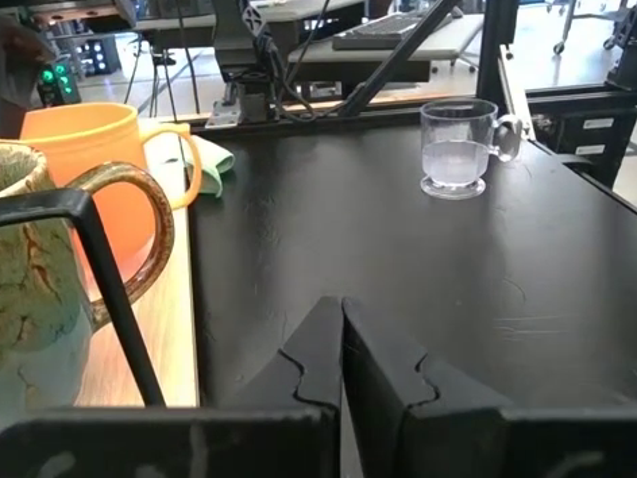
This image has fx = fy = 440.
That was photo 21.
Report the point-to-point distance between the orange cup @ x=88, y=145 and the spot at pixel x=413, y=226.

28.4 centimeters

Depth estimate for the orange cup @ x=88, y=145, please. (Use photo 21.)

24.1 centimeters

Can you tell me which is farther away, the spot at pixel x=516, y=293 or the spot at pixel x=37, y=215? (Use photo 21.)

The spot at pixel x=516, y=293

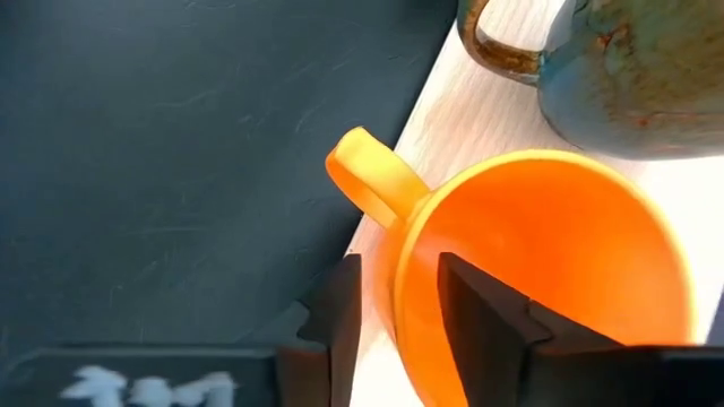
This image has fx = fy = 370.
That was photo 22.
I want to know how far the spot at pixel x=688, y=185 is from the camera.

20.7 centimeters

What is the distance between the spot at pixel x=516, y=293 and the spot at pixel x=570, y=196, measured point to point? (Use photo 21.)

18.3 centimeters

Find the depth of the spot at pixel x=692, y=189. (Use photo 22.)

20.7 centimeters

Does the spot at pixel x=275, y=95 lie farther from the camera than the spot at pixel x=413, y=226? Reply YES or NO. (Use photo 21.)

YES

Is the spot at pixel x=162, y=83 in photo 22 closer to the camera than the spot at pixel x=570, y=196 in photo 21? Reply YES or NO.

YES

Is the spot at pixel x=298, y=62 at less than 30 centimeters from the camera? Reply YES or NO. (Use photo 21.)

NO

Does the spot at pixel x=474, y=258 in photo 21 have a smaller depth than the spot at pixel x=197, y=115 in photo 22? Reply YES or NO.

NO

